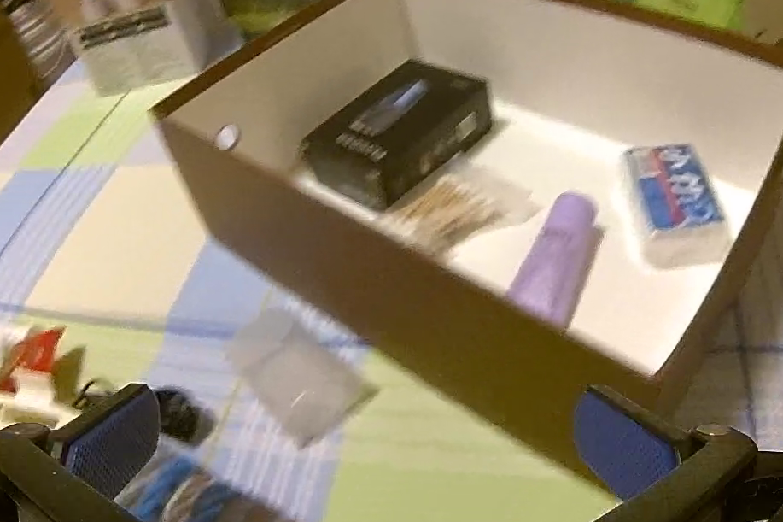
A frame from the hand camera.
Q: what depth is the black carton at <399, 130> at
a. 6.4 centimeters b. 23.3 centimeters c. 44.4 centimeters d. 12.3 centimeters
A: c. 44.4 centimeters
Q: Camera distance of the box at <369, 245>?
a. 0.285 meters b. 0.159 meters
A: a. 0.285 meters
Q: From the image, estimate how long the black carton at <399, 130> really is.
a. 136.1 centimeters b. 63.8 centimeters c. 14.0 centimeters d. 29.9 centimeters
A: c. 14.0 centimeters
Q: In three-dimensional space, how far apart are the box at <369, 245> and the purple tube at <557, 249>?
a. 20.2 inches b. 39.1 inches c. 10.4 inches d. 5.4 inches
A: d. 5.4 inches
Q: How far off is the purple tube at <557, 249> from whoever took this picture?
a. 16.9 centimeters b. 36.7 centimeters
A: b. 36.7 centimeters
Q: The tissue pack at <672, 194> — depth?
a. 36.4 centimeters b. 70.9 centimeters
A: a. 36.4 centimeters
